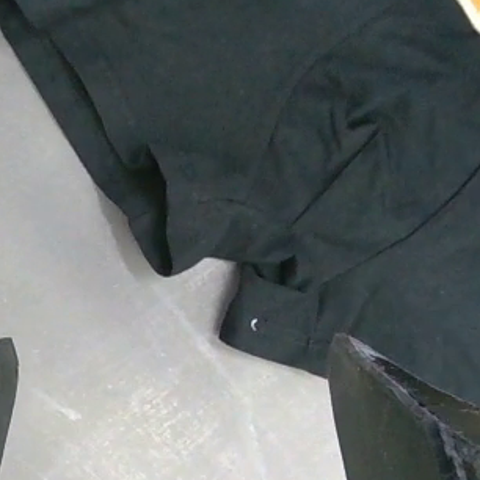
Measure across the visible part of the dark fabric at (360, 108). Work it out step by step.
Real span ≈ 17.7 cm
Edges: (210, 256), (462, 9)
Span in pixels = √((462 - 210)² + (256 - 9)²) = 353 px
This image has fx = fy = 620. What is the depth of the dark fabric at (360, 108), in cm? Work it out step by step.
Depth = focal length × real span / span in pixels = 620 × 17.7 / 353 = 31.1 cm
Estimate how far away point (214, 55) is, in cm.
28.2
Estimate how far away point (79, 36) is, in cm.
27.2
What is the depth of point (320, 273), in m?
0.288
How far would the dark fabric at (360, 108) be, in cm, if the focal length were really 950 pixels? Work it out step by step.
Depth = focal length × real span / span in pixels = 950 × 17.7 / 353 = 47.6 cm
